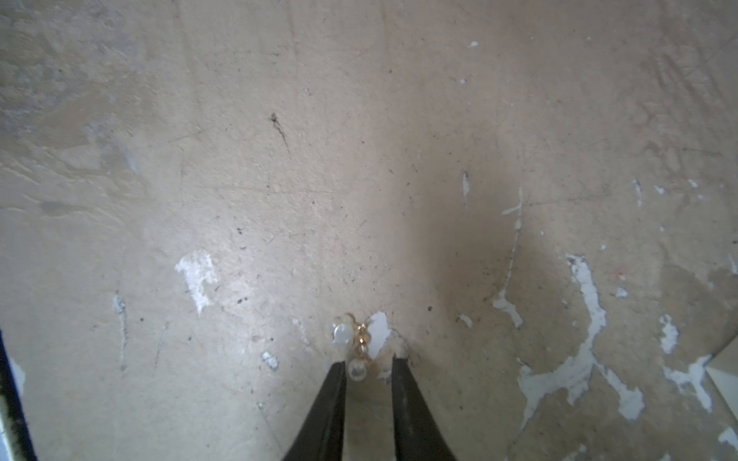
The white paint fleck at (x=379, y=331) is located 17mm from the end effector's fingertips.
